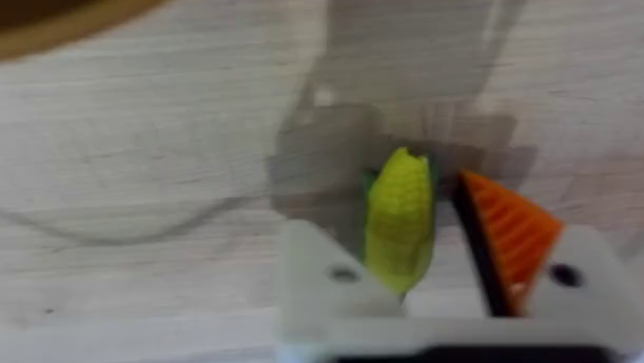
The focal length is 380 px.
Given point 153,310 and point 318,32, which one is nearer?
point 318,32

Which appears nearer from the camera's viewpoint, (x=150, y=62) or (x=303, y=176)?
(x=150, y=62)

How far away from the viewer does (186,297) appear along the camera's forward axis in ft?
0.706

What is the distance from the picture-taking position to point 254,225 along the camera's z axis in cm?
19.5

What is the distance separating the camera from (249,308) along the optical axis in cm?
22.5

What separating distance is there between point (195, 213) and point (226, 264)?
3.6 cm

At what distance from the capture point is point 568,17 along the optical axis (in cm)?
15.5

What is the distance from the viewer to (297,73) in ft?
0.517

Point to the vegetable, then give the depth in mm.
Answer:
(398, 215), 178 mm

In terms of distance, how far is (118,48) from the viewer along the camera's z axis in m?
0.147

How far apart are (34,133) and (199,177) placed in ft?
0.227

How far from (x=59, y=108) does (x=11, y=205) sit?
0.057 m

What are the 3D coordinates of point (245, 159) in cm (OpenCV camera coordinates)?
(-3.5, -1.0, 17.5)

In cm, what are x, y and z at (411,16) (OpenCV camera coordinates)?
(3.5, -6.4, 15.0)

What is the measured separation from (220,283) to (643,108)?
226 mm

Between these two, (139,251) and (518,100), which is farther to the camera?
(139,251)

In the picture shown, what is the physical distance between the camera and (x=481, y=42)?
0.515 feet

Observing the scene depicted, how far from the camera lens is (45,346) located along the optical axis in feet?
0.745
